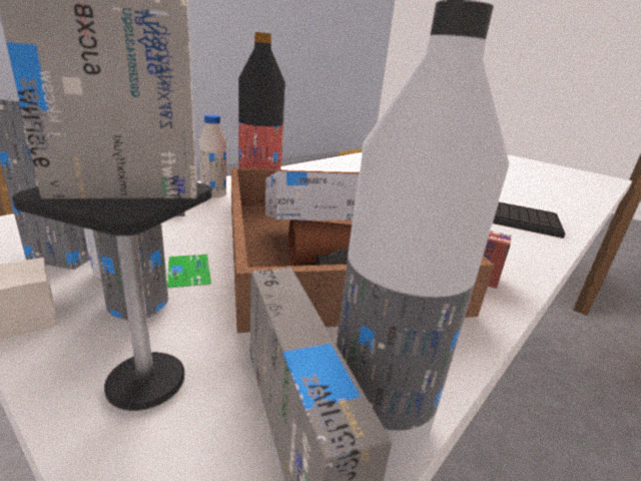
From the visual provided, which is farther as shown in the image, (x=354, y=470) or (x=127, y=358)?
(x=127, y=358)

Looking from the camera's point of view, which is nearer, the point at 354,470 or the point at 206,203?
the point at 354,470

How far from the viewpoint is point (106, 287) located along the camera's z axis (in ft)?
1.355

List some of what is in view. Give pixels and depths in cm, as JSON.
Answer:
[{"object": "bottle", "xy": [260, 108], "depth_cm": 71.3}, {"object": "cup", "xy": [315, 239], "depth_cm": 53.4}, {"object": "box", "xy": [309, 389], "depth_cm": 23.3}]

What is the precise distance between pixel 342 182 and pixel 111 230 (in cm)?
34.5

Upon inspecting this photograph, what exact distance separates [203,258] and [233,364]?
22.6cm

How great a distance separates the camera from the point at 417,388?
0.267 meters

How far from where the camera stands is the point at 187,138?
0.257m

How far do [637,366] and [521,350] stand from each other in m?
0.532

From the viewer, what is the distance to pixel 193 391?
34.9cm

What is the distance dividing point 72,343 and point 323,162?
87.5 cm

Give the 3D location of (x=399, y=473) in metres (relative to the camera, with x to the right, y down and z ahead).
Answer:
(0.060, 0.176, 0.295)

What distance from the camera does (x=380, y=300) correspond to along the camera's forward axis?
244 mm

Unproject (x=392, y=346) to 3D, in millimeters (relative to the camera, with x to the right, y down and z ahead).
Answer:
(46, 68, 253)

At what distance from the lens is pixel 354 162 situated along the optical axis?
1.192m

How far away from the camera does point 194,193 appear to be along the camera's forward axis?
27.4 cm

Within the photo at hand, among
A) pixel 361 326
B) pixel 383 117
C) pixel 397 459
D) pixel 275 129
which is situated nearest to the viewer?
pixel 383 117

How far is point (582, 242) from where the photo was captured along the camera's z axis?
0.761 m
